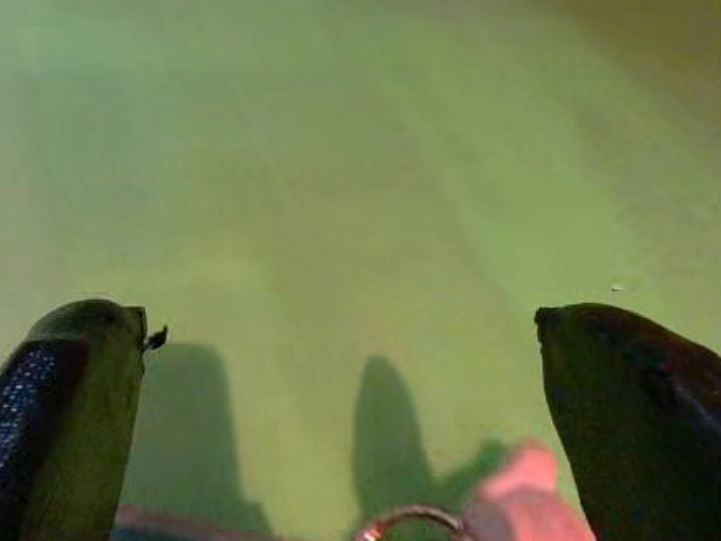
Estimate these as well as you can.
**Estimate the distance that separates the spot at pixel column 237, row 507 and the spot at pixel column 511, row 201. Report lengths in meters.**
Approximately 0.140 m.

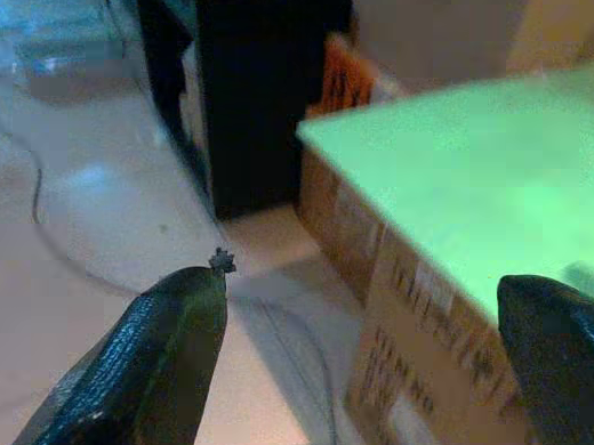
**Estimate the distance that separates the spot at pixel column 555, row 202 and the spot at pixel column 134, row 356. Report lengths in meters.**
Approximately 0.401 m.

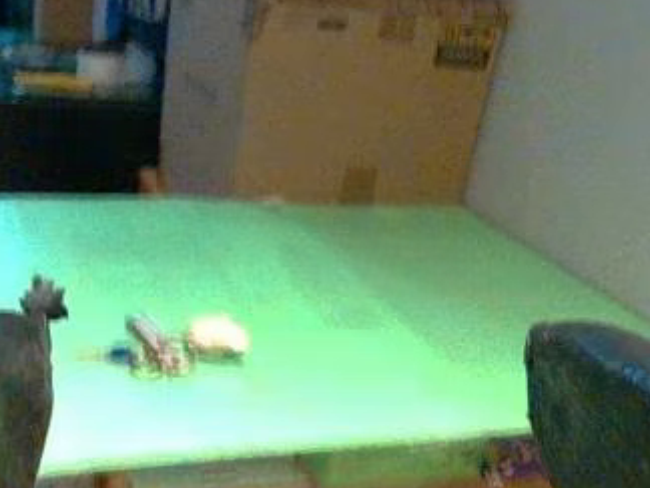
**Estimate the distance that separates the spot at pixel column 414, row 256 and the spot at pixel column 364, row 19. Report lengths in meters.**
Approximately 0.271 m.

